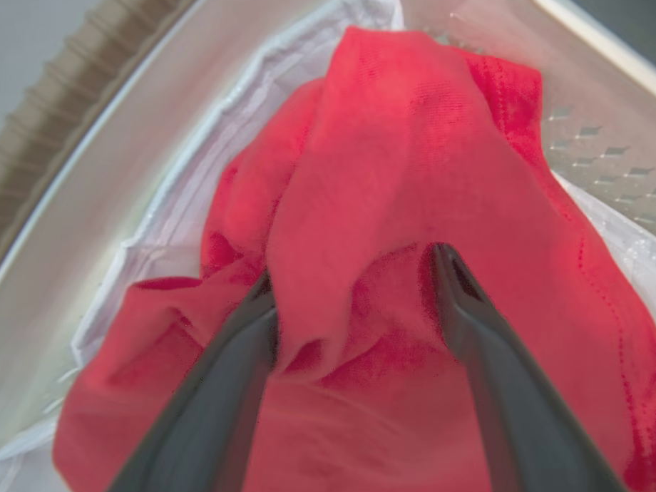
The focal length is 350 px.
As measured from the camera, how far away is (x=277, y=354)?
87 mm

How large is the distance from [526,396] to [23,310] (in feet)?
0.394

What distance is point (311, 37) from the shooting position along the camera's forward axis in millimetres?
98

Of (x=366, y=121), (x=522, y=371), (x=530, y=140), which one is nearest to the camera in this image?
(x=522, y=371)

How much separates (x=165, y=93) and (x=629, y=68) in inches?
4.90

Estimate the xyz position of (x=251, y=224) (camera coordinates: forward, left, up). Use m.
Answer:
(0.099, 0.021, 0.006)

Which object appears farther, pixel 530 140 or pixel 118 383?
pixel 530 140

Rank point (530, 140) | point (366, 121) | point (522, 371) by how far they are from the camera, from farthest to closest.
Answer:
point (530, 140) > point (366, 121) > point (522, 371)

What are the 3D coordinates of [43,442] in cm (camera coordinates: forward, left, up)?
(11.7, 9.2, -6.4)

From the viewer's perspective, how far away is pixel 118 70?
0.251ft

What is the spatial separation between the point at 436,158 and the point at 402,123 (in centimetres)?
1.4

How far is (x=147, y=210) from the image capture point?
0.111 metres

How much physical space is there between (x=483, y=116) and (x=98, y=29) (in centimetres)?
9.3

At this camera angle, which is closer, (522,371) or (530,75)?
(522,371)

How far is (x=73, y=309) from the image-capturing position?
0.108 metres

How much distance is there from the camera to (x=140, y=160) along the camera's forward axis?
0.317 feet

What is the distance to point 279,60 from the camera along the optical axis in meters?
0.103

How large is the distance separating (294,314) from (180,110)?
6.3cm

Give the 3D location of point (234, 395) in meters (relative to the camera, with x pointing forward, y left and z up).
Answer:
(0.066, 0.017, -0.028)

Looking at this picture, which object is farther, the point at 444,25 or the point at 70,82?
the point at 444,25

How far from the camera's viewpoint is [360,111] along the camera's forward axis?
8.4cm

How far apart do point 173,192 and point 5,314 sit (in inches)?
2.07

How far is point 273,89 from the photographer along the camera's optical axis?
0.365ft
